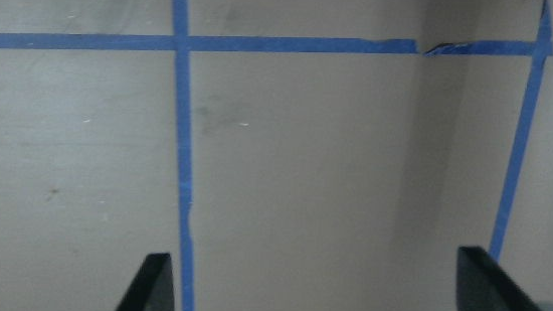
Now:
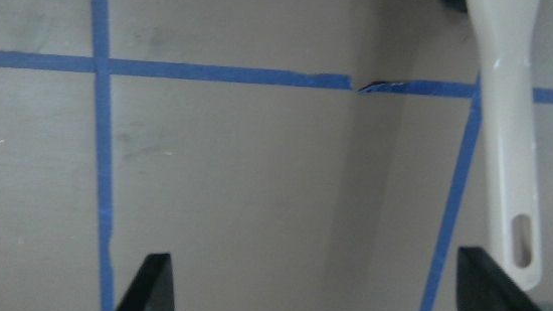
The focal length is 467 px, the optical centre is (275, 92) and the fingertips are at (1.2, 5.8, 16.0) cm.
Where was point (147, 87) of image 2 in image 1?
[224, 61]
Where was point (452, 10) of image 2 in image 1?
out of view
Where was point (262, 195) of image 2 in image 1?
[333, 161]
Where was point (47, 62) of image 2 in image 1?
[130, 43]
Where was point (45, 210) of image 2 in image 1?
[129, 186]
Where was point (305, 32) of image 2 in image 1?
[373, 0]
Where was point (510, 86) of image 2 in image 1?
out of view
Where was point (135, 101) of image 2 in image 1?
[213, 75]
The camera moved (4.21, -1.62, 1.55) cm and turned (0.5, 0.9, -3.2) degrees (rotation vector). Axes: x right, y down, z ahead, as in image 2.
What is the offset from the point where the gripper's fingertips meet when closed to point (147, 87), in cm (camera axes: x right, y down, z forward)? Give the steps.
Same point in image 1: (224, 61)
Lens distortion: small
With the camera's turn undone = (224, 61) rotated by (-0.5, -0.9, 3.2) degrees = (218, 62)
Shift in x = 218 − 147 = 71 px
Pixels from centre = 218 − 275 = -57 px
Depth = (focal length × move right − pixels from centre × move ahead) / shift = (467 × 4.21 − (-57) × 1.55) / 71 = (1966.07 − (-88.35)) / 71 = 2054.42 / 71 = 28.9 cm
Right of the camera = (x − centre x) × depth / focal length = (147 − 275) × 28.9 / 467 = -7.9 cm
Down from the camera = (y − centre y) × depth / focal length = (87 − 92) × 28.9 / 467 = -0.3 cm
Offset = (right, down, depth) − fingertips = (-7.9, -0.3, 28.9) − (1.2, 5.8, 16.0) = (-9.1, -6.1, 12.9) cm
Between the fingers? no
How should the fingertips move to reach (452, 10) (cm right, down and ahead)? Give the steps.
Same point in image 1: out of view, so can't triangulate
Depth ≈ 27.9 cm
Right of the camera = (x − centre x) × depth / focal length = (452 − 275) × 27.9 / 467 = 10.6 cm
Down from the camera = (y − centre y) × depth / focal length = (10 − 92) × 27.9 / 467 = -4.9 cm
Offset = (right, down, depth) − fingertips = (10.6, -4.9, 27.9) − (1.2, 5.8, 16.0) = (9.4, -10.7, 11.9) cm
Between the fingers? no
